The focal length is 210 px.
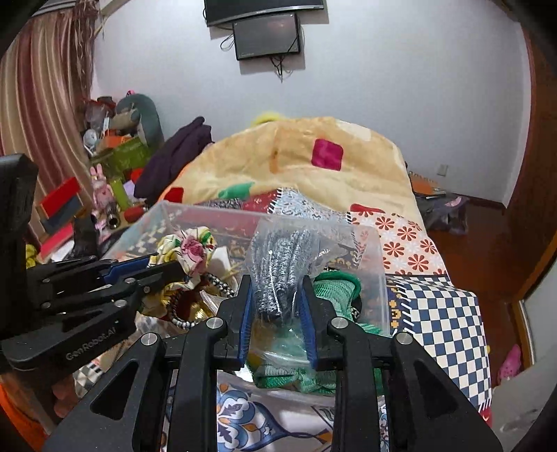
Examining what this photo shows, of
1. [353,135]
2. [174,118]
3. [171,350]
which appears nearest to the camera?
[171,350]

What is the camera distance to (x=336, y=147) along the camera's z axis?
55.0 cm

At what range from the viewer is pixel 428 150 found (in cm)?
111.9

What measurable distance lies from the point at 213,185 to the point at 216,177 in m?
0.054

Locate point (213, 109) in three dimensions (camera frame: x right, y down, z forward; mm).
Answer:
(-408, -856, 1298)

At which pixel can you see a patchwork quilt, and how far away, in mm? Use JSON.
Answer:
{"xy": [442, 313], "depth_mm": 179}

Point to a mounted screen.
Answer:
(266, 37)

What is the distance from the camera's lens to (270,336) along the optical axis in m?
0.106

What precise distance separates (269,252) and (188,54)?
1.635 meters

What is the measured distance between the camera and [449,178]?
3.863 ft

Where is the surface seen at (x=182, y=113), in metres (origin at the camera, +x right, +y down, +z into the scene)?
(-0.671, -0.882, 1.348)

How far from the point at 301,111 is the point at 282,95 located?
0.160 meters

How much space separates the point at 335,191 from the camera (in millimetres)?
465

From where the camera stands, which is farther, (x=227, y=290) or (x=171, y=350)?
(x=227, y=290)

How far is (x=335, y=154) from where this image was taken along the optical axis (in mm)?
549

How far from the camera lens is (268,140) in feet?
1.922

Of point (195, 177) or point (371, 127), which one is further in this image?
point (371, 127)

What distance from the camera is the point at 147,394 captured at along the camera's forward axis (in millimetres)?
42

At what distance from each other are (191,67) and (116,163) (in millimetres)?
858
